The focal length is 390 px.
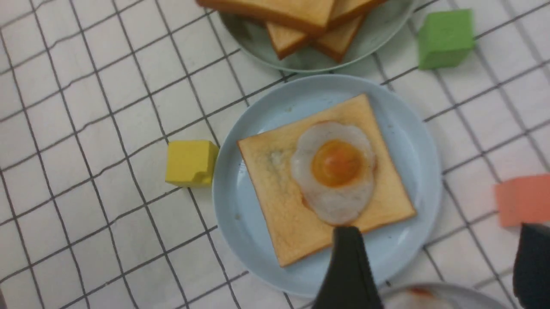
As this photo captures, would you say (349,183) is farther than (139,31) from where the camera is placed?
No

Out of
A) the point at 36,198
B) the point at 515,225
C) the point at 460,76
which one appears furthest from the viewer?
the point at 36,198

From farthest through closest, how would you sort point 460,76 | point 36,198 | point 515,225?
point 36,198 → point 460,76 → point 515,225

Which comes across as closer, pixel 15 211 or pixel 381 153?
pixel 381 153

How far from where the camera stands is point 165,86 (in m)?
0.373

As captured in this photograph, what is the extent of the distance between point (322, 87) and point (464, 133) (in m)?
0.127

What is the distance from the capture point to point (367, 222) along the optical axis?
313 millimetres

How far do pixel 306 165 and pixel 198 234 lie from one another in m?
0.114

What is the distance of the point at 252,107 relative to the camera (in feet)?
1.116

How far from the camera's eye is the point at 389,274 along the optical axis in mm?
306

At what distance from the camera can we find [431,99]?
0.340 metres

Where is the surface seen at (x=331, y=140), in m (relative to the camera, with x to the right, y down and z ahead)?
(0.039, -0.017, 0.321)

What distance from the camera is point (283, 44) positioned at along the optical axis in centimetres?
32.5

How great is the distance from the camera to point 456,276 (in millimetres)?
314

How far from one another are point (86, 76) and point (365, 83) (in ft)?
0.886

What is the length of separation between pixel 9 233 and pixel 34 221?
0.027 m

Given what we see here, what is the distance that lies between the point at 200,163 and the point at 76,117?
151mm

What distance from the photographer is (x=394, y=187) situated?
0.314 metres

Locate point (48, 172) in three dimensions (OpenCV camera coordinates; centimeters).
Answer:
(-22.3, 1.1, 37.2)

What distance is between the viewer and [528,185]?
28.8 centimetres

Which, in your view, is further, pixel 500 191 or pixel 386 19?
pixel 386 19

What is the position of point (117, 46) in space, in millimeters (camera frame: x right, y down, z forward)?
(-163, -114, 387)

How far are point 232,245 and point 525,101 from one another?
0.274 meters
